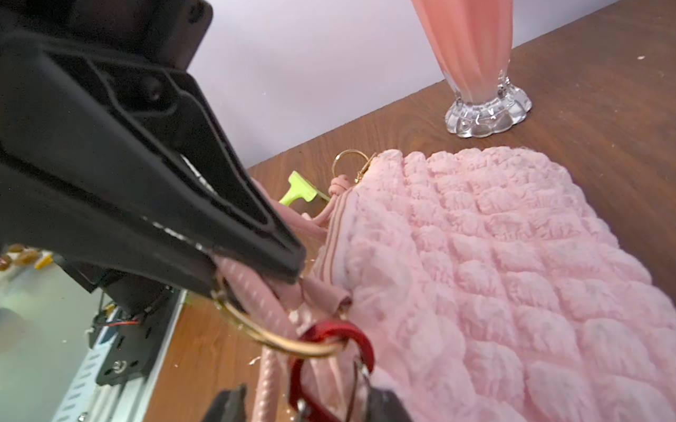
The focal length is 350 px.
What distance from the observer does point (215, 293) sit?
96 mm

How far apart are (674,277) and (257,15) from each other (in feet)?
1.82

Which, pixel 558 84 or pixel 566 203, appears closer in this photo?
pixel 566 203

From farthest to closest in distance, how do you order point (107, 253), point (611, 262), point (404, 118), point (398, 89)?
1. point (398, 89)
2. point (404, 118)
3. point (611, 262)
4. point (107, 253)

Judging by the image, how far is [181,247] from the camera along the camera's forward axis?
93 mm

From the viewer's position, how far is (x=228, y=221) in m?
0.09

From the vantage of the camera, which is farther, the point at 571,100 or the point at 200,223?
the point at 571,100

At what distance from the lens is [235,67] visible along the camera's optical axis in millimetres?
583

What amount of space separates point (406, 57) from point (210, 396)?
0.55 m

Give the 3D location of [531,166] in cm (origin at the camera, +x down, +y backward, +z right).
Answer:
(-3.0, -26.7, 13.2)

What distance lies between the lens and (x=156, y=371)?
356mm

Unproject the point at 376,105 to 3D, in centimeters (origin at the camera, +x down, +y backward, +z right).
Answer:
(-17.8, -64.8, 6.6)

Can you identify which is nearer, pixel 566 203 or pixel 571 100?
pixel 566 203

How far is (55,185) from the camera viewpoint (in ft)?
0.26

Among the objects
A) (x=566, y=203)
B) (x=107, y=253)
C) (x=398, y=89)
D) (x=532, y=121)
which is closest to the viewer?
(x=107, y=253)

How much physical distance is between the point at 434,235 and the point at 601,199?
0.18m

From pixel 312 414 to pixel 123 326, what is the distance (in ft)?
1.44

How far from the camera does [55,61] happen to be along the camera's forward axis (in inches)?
2.82

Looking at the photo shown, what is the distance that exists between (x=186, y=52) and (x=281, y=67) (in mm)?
505

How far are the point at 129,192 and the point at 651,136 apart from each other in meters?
0.42

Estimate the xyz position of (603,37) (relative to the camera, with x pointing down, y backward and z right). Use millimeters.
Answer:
(-215, -508, 344)

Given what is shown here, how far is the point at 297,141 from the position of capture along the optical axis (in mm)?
673

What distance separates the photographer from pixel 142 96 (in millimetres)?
106
